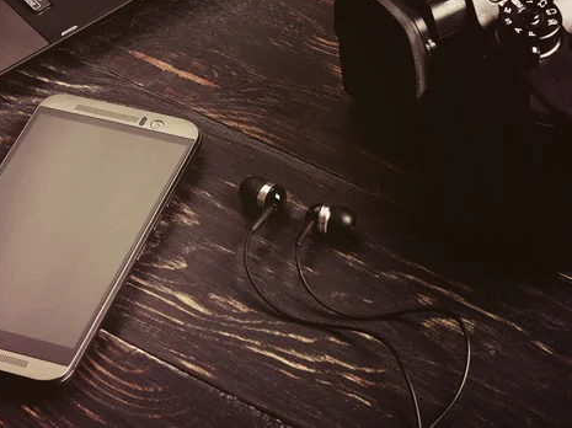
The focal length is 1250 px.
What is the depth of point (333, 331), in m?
0.499
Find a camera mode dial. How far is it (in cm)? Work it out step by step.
Location: (530, 26)
Edges: (500, 15), (561, 37)
Size in the image = sqrt((561 - 500)^2 + (37 - 15)^2) = 65 px
Real size: about 2.4 cm
Distance from the camera = focal length * real size / size in the image = 1250 * 2.4 / 65 = 46.2 cm
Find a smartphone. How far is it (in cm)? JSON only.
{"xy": [51, 237], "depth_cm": 52.0}
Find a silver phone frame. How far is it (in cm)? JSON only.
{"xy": [35, 363], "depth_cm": 48.6}
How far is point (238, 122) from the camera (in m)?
0.558
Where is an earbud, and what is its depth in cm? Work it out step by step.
Location: (327, 221)
Edges: (303, 226), (356, 215)
Size in the image = sqrt((356 - 303)^2 + (226 - 215)^2) = 54 px
Real size: about 2.2 cm
Distance from the camera = focal length * real size / size in the image = 1250 * 2.2 / 54 = 50.9 cm
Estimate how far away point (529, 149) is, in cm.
46.5
